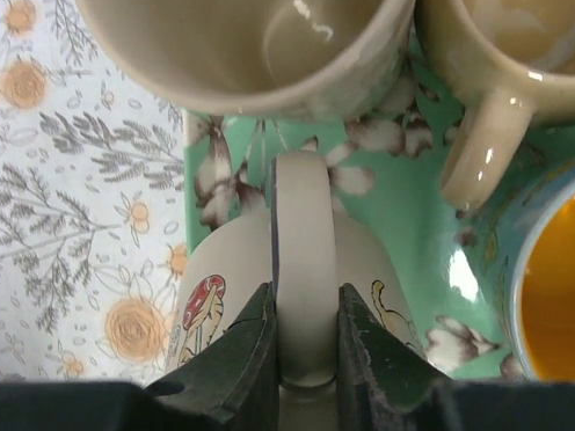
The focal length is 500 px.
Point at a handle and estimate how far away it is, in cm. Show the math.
Position in the image: (493, 128)
Opposite edges: (456, 206), (509, 92)
Size in pixels = sqrt((509 - 456)^2 + (206 - 92)^2) = 126 px
Physical size ≈ 4.3 cm
Distance = focal length * physical size / size in pixels = 500 * 4.3 / 126 = 17.1 cm
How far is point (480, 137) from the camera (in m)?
0.17
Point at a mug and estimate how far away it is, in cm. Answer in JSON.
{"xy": [558, 29], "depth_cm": 22.8}
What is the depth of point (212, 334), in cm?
15.5
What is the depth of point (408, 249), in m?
0.26
